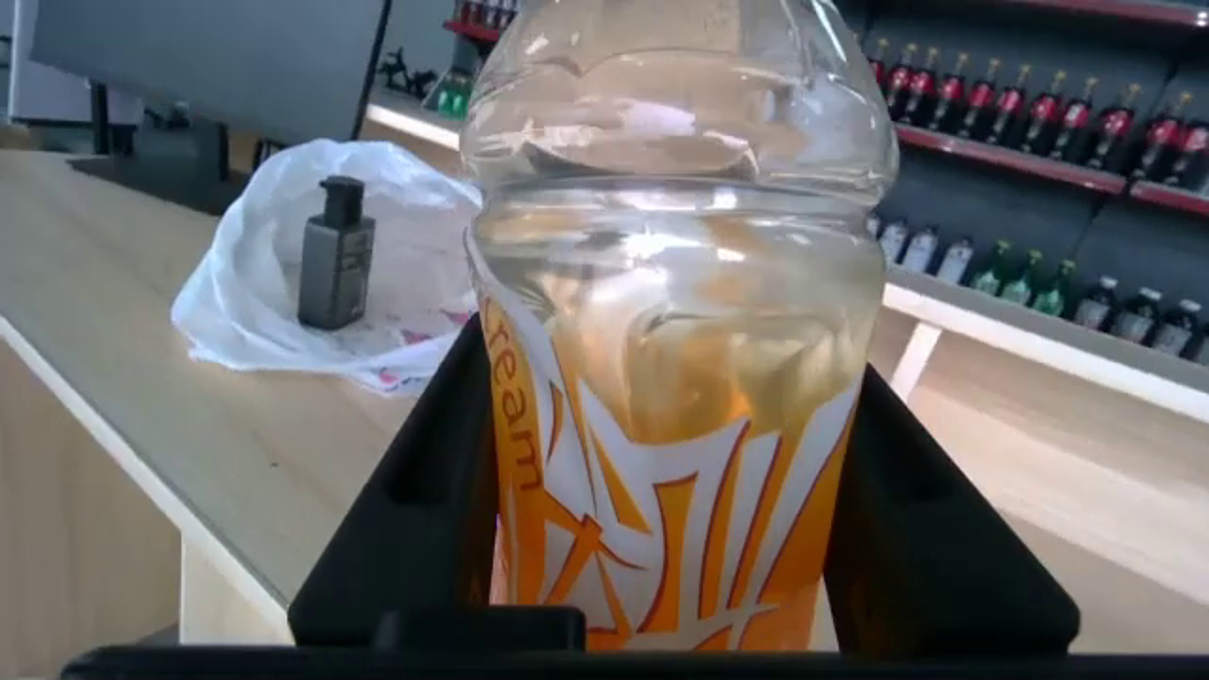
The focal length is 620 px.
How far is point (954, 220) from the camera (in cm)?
194.0
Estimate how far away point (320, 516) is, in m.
0.383
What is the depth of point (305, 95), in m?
0.852
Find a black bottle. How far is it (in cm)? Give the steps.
Pixel: (337, 242)
Edges: (328, 330), (345, 178)
Size in pixels = √((345 - 328)² + (330 - 178)²) = 153 px
Real size ≈ 14.8 cm
Depth = focal length × real size / size in pixels = 620 × 14.8 / 153 = 60.0 cm
